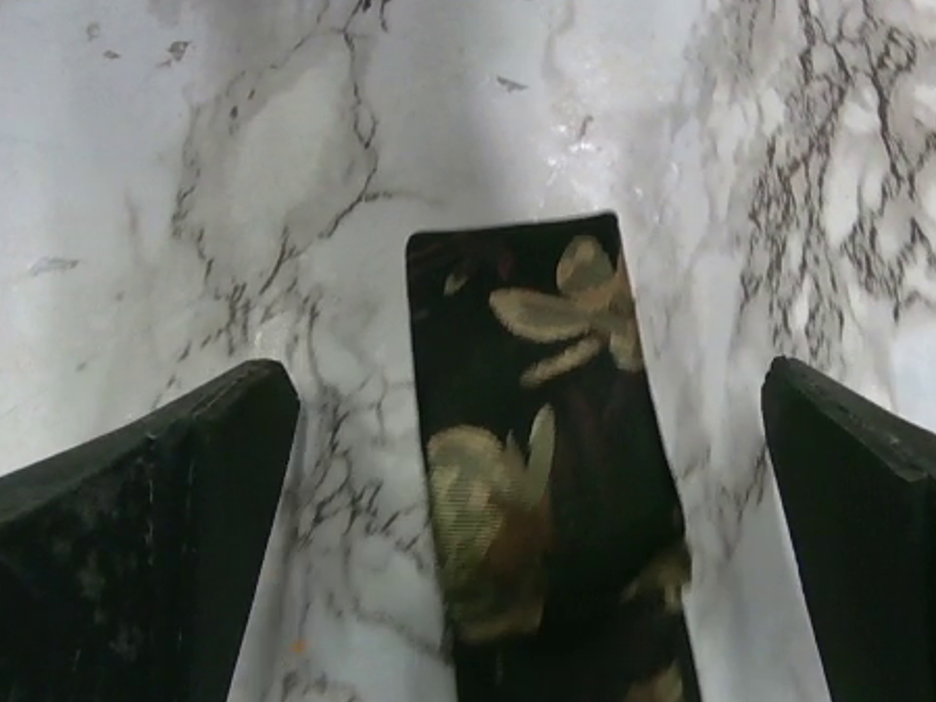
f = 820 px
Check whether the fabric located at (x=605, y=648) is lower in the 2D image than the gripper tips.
yes
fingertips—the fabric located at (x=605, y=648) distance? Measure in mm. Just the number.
54
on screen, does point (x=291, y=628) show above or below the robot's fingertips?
below
